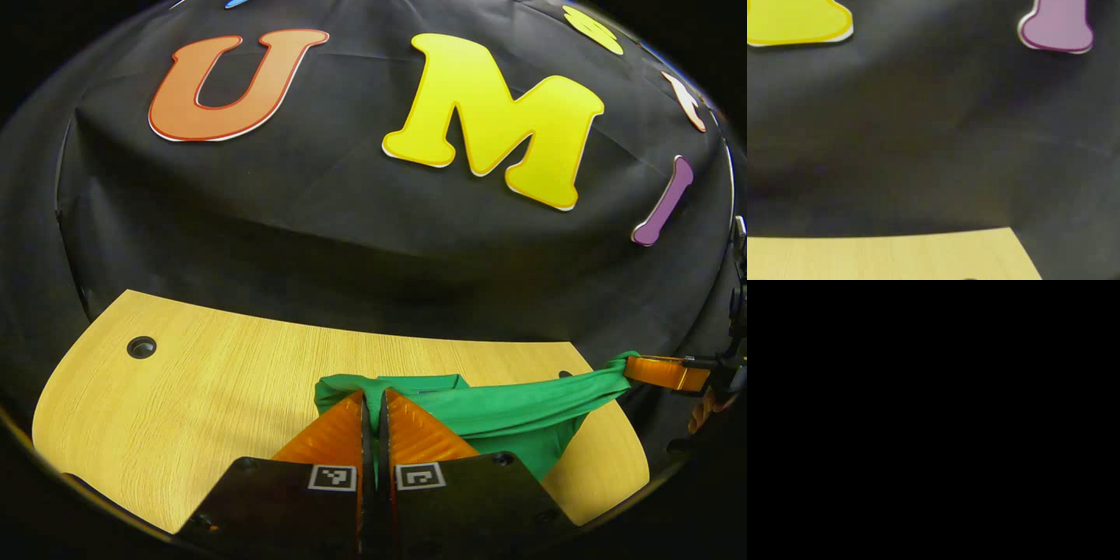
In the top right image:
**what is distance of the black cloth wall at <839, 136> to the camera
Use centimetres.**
39.6

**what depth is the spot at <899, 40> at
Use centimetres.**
35.5

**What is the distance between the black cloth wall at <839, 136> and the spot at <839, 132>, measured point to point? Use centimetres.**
0.7

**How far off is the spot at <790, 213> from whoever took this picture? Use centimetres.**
43.4

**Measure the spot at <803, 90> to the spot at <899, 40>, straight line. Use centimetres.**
14.5

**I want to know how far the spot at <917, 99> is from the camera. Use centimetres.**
40.0

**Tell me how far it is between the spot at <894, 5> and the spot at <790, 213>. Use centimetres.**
39.3

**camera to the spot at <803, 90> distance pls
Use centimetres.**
35.4

